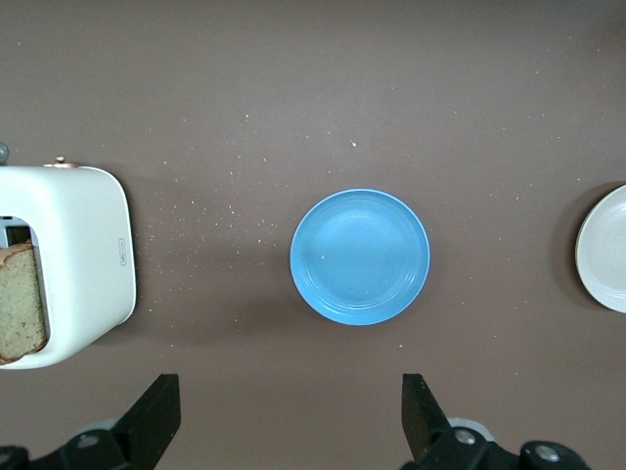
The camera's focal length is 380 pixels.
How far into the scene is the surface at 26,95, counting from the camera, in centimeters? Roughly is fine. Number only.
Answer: 52
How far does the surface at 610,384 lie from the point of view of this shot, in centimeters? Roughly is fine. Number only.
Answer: 60
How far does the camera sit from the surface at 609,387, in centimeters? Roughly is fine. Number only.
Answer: 60
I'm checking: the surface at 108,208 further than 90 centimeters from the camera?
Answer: no
